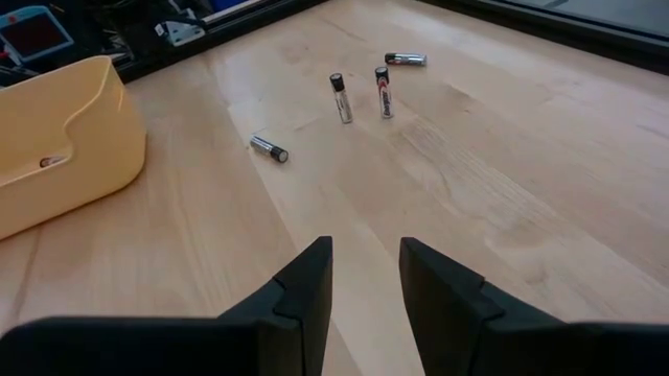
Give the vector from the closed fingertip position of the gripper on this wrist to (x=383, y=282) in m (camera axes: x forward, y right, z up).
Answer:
(0.077, 0.015, -0.034)

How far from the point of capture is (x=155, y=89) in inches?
18.03

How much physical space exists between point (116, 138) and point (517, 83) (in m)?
0.344

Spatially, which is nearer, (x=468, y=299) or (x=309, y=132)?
(x=468, y=299)

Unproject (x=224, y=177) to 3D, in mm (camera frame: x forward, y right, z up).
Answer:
(285, -95, 9)

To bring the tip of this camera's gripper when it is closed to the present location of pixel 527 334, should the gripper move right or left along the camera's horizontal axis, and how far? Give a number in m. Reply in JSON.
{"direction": "right", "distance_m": 0.016}

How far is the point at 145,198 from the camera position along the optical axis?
28.9 centimetres

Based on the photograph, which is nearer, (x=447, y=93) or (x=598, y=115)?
(x=598, y=115)

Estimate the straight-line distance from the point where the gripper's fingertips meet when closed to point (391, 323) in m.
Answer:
0.079

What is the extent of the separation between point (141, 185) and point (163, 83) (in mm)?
226

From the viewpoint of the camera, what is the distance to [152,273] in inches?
9.01

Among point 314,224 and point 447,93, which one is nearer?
point 314,224

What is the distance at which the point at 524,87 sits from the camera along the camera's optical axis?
0.279m

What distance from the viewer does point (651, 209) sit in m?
0.179

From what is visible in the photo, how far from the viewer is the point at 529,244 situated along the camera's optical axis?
0.182m

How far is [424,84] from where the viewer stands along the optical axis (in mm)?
316

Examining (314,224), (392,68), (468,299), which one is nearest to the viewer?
(468,299)

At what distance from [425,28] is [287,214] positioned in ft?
0.974

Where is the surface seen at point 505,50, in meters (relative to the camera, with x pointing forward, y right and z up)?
(0.324, 0.163, 0.133)

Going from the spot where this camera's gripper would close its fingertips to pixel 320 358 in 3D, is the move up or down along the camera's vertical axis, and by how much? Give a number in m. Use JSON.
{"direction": "down", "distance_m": 0.022}

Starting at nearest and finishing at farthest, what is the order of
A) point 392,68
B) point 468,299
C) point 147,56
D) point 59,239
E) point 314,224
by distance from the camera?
1. point 468,299
2. point 314,224
3. point 59,239
4. point 392,68
5. point 147,56

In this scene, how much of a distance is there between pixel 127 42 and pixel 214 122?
0.823 feet

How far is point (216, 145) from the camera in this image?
1.061 feet

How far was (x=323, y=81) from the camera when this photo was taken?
0.362 metres

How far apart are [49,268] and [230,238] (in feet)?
0.486

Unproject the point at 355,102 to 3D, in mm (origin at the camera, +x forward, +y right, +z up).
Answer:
(319, 19, 80)

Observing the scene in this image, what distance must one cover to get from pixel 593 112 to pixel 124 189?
0.388m
